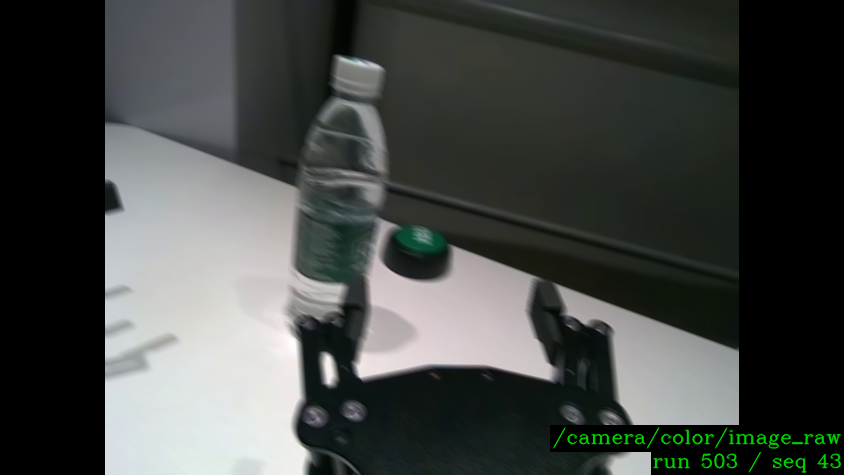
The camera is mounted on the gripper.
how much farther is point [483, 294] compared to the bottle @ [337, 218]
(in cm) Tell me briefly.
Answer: Point [483, 294] is farther by 18.3 cm.
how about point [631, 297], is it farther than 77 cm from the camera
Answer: Yes.
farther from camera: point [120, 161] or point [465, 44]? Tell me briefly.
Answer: My answer is point [465, 44].
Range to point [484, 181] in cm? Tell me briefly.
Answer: Its depth is about 98.1 cm.
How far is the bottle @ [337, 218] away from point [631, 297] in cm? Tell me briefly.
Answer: approx 97.9 cm
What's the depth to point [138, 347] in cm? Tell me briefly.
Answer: Close to 29.4 cm.
